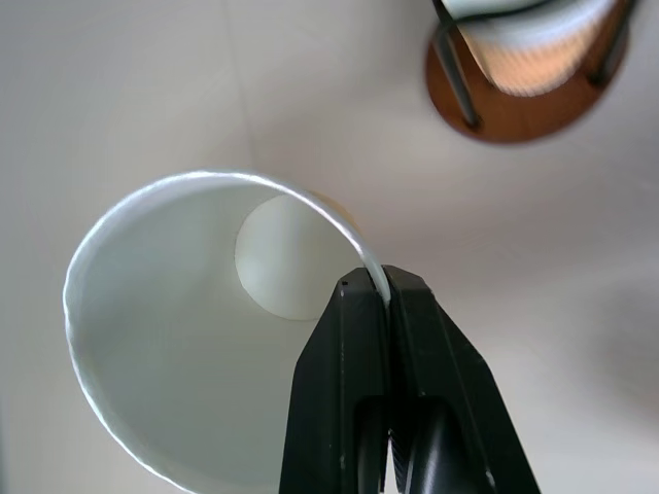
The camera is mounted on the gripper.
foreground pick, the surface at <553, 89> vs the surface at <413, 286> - The surface at <413, 286>
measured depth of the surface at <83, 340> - 9 centimetres
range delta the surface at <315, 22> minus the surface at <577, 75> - 8 centimetres
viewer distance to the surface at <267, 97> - 30 centimetres
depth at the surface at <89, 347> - 9 centimetres
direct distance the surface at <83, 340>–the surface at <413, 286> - 8 centimetres
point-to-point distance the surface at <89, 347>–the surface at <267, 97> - 25 centimetres
